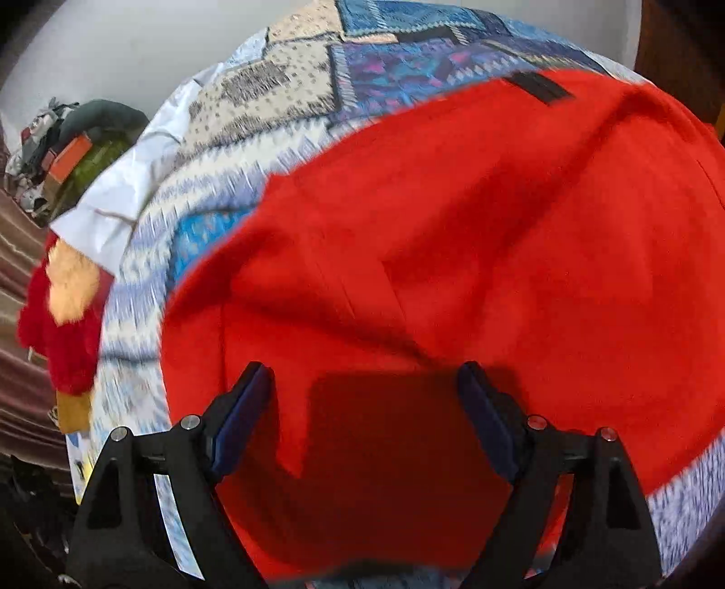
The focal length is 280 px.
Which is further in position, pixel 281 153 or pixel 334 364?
pixel 281 153

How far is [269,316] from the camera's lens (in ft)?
0.436

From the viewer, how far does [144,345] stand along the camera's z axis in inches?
5.92

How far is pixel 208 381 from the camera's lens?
0.119 metres

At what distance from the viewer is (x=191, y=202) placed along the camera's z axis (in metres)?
0.229

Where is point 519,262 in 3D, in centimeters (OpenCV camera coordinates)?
(7.7, -1.5, 12.1)

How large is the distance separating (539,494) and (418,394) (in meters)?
0.072

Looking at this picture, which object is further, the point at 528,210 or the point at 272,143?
the point at 272,143

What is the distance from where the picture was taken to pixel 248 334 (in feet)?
0.431

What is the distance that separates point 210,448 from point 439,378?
0.306 ft

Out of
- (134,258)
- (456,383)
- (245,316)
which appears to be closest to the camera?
(456,383)

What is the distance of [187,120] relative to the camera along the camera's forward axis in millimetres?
309

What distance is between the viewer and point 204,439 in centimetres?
6.5

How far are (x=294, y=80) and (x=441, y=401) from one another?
38.5 cm

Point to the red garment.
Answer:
[476, 254]

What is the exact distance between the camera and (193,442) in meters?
0.062

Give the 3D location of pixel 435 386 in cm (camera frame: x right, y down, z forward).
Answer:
(3.1, 4.1, 11.3)

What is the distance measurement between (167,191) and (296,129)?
0.157 m
